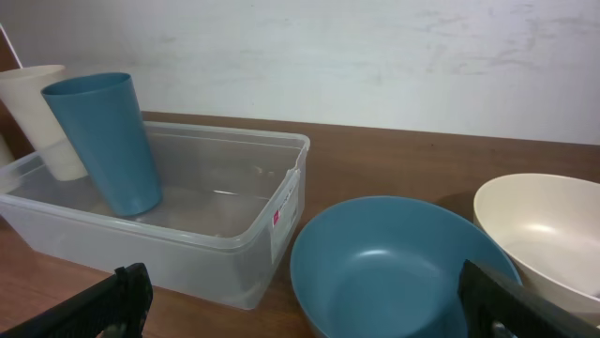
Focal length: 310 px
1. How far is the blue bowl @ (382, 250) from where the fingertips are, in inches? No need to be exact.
~9 in.
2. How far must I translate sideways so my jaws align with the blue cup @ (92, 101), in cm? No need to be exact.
Left: 21 cm.
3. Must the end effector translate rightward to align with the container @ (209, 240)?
Nope.
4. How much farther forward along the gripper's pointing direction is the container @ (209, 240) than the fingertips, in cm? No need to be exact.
~11 cm.
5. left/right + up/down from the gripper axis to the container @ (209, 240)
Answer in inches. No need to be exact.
Left: 3 in and down: 3 in.
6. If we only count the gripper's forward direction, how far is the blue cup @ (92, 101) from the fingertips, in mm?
~240 mm.
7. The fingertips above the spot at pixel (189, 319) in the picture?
Yep.
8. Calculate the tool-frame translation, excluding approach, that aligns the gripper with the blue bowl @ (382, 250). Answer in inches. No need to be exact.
Right: 3 in and down: 5 in.
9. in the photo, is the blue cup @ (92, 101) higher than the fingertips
Yep.
